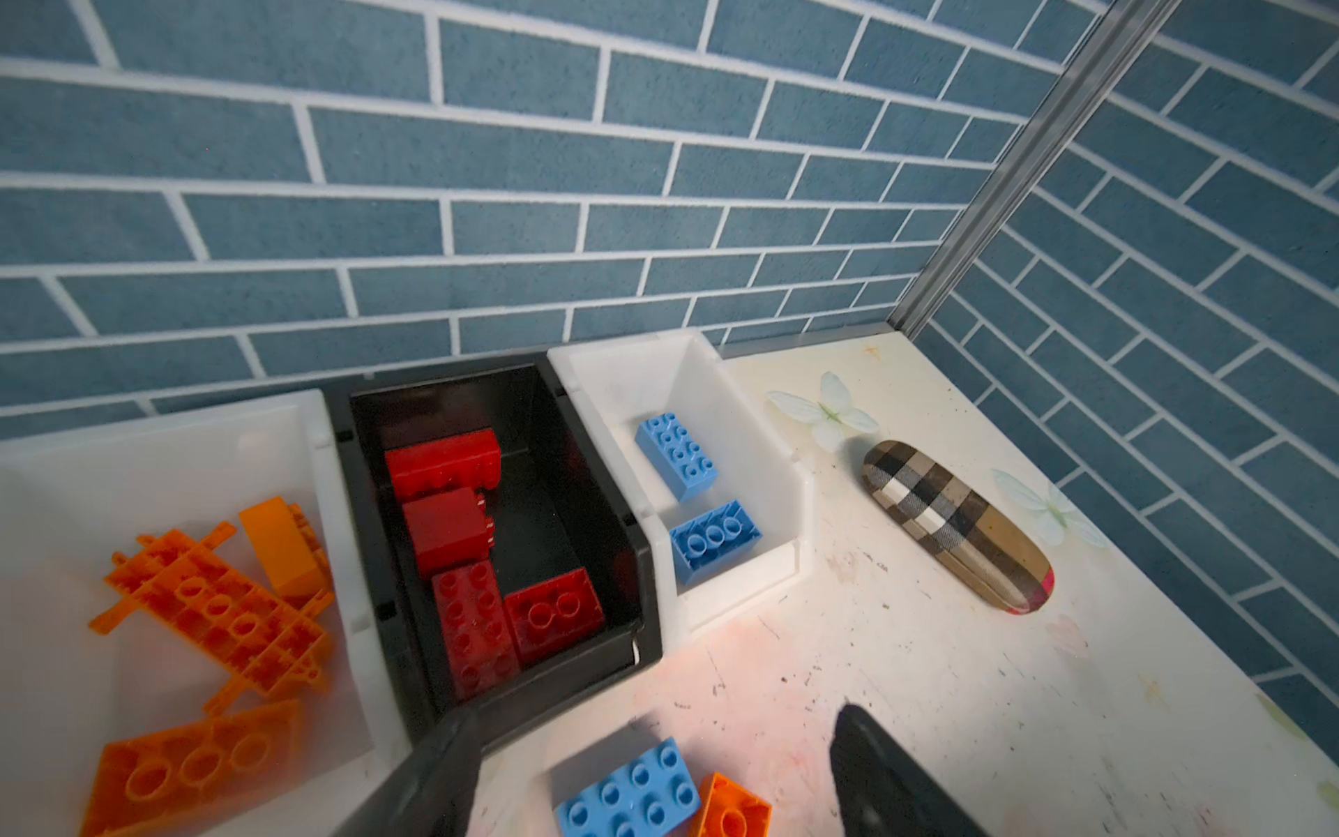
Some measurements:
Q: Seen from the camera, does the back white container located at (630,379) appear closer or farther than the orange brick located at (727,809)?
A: farther
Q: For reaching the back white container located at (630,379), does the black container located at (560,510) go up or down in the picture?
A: up
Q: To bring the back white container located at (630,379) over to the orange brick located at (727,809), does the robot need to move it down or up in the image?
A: down
